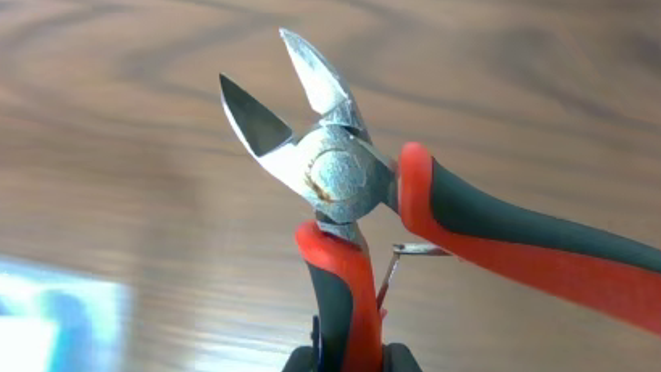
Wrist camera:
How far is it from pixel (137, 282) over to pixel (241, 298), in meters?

0.069 meters or so.

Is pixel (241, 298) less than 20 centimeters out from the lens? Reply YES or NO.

NO

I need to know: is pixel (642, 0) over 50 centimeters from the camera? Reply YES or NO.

NO

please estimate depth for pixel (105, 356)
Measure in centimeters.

Maybe 33.2 centimeters.

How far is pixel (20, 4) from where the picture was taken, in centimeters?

The camera is 36.8 centimeters from pixel (20, 4).

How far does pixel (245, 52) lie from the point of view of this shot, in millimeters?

331 millimeters or so.

